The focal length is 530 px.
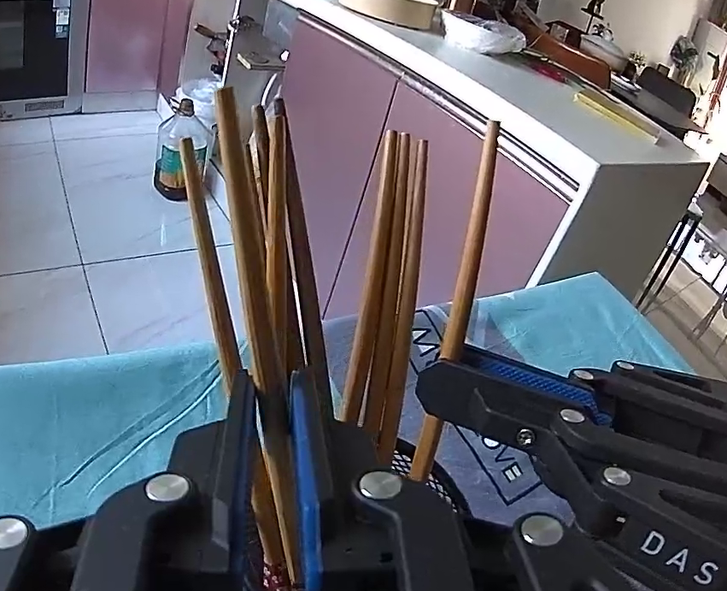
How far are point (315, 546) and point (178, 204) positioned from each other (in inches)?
67.53

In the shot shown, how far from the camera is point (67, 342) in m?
1.115

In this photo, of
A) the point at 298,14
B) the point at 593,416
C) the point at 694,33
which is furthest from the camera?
the point at 694,33

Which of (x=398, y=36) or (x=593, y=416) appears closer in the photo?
(x=593, y=416)

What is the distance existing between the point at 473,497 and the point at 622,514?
215 millimetres

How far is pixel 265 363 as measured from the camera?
0.122 metres

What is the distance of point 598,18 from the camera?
3996mm

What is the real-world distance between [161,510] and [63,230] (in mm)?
1583

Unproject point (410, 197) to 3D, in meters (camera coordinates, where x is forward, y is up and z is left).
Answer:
(0.186, 0.035, -0.017)

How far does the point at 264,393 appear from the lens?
0.120 metres

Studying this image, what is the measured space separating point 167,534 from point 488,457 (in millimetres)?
286

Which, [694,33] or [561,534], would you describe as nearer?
[561,534]

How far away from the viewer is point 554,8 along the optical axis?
12.815ft

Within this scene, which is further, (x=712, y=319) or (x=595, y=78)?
(x=712, y=319)

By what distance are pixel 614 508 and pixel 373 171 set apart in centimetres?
95.8

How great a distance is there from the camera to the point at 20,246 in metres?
1.278

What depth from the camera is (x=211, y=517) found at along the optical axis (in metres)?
0.076

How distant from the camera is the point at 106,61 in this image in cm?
182.9

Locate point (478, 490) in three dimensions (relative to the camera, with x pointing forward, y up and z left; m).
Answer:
(0.306, -0.120, -0.074)

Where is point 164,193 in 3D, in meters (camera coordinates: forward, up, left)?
(1.641, 0.337, 0.658)

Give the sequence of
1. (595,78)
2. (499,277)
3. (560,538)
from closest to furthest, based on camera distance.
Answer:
1. (560,538)
2. (499,277)
3. (595,78)

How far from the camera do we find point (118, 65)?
6.153 feet

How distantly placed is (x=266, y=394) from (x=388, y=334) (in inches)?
2.96
